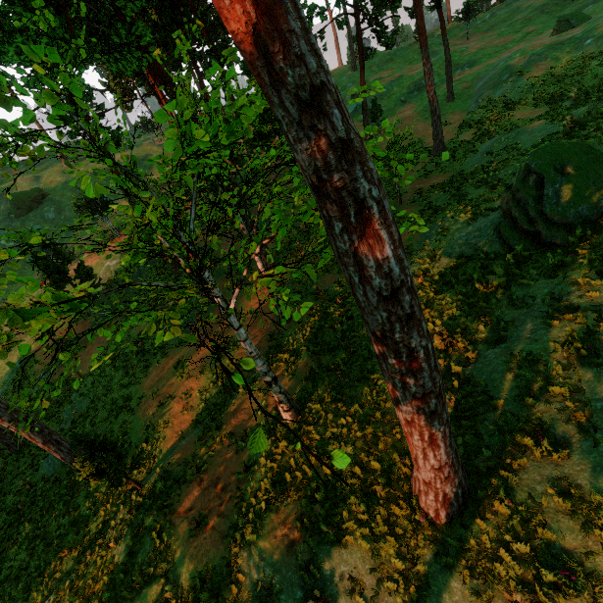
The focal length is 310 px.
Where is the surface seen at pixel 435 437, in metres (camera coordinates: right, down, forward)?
(2.35, 2.38, 5.43)

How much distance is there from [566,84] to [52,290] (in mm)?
34811

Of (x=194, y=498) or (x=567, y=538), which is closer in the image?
(x=567, y=538)

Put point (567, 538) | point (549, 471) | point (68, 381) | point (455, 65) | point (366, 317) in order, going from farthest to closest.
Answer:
point (455, 65) → point (68, 381) → point (549, 471) → point (567, 538) → point (366, 317)

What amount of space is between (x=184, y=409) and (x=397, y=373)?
14.4m

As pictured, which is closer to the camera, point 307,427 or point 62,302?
point 62,302

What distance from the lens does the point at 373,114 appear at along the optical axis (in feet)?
119

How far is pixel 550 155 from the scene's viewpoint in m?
10.8

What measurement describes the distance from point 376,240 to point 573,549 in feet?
22.2

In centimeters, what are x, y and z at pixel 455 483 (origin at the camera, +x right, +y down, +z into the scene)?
(315, 373, 634)

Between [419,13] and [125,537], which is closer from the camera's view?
[125,537]

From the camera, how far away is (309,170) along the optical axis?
314 centimetres

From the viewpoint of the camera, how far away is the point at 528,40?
37.4m

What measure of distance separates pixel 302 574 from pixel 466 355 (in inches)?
291

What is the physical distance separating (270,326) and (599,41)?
34.8m

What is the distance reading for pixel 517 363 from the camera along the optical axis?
8070 millimetres

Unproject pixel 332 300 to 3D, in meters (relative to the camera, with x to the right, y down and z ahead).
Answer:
(1.70, -0.04, 16.73)

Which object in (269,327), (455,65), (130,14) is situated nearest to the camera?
(130,14)

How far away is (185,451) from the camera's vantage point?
1284cm

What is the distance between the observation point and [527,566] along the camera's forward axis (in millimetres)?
5699

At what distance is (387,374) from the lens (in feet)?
15.9

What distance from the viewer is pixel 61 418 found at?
2160 centimetres

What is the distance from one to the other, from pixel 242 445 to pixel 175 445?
5123 mm
